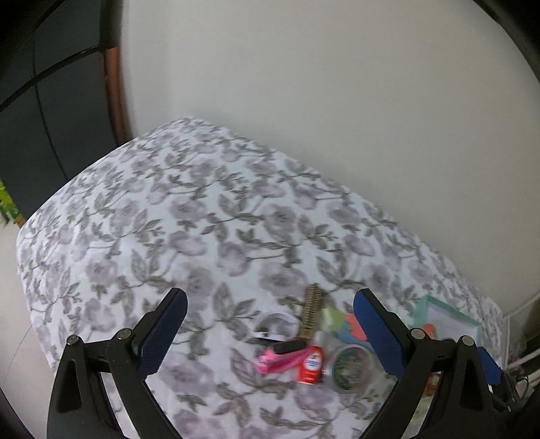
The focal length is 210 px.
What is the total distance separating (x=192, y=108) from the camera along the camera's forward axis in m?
0.623

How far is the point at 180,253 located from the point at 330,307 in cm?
24.1

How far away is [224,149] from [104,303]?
435 millimetres

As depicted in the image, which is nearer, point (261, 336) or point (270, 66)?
point (261, 336)

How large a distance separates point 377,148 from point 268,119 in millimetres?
290

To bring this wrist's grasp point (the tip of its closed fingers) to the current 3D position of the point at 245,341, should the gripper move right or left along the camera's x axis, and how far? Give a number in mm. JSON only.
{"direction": "left", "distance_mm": 30}

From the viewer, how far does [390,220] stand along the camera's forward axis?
0.421 metres

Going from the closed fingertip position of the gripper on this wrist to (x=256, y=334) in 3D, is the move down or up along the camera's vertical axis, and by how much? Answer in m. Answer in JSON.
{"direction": "down", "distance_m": 0.087}

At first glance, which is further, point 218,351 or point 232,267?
point 232,267

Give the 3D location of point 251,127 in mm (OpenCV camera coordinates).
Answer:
(-50, -300, 542)

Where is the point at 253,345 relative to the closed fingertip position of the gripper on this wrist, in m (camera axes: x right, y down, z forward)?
(-0.020, 0.113, 0.111)

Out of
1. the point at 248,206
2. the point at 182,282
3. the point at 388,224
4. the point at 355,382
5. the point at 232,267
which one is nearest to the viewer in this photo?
the point at 355,382

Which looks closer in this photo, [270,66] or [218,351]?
[218,351]

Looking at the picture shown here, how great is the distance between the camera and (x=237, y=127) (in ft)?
1.877

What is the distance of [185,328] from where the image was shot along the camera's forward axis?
23.9cm

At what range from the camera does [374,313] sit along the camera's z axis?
0.085 meters

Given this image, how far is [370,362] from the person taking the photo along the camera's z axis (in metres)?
0.212

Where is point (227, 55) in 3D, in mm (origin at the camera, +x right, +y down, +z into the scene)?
(-119, -506, 426)

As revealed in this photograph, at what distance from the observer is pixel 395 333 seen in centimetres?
6.6

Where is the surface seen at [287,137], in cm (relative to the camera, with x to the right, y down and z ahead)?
(4.7, -24.6, 50.3)

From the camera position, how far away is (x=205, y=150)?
0.479 metres

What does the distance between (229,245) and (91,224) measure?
0.296 metres

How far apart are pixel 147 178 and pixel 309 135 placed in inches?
15.45

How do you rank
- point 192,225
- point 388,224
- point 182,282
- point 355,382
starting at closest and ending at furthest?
point 355,382, point 182,282, point 192,225, point 388,224

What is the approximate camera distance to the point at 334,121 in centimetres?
40.6

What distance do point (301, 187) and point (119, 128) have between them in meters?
1.414

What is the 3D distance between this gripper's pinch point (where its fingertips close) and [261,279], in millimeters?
175
